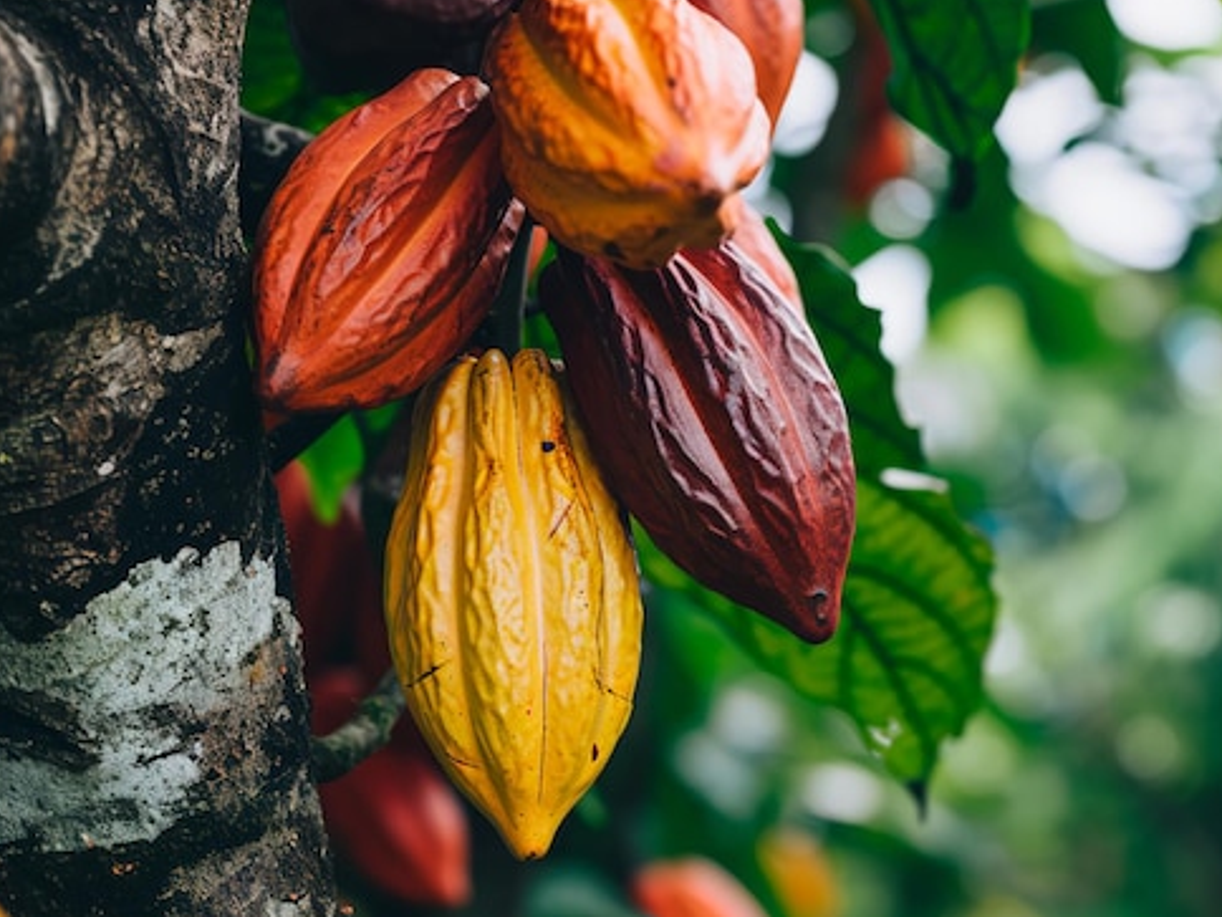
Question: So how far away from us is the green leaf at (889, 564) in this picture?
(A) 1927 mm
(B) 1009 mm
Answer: (B) 1009 mm

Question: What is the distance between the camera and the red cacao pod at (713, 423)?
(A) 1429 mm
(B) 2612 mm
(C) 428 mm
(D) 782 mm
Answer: (D) 782 mm

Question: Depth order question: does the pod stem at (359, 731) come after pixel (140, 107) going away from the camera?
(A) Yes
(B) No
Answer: (A) Yes

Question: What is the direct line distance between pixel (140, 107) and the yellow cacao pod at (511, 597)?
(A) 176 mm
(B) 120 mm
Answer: (A) 176 mm

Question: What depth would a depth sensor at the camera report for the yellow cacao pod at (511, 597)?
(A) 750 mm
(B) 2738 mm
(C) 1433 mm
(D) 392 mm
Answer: (A) 750 mm

